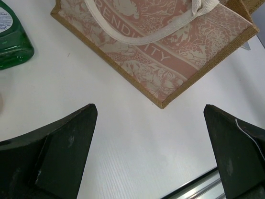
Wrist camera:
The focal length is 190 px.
- How far away from the fingertips is the green bottle at pixel (12,41), in inches? Reply in plain English.
- 11.9 in, roughly.
